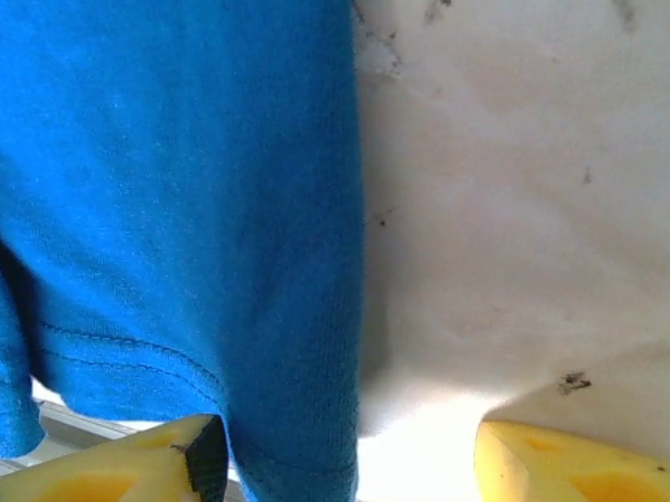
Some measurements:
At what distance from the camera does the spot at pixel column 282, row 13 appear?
6.0 cm
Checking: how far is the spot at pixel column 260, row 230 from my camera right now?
7.5 cm
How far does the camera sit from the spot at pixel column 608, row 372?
7.0 cm
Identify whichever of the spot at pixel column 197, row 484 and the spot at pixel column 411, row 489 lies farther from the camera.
the spot at pixel column 411, row 489
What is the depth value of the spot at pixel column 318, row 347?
7.7 cm
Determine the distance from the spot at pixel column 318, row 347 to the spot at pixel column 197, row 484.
2.9 cm
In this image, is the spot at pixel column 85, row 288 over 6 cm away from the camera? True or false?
true
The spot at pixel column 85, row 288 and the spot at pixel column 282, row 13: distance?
7.6 cm
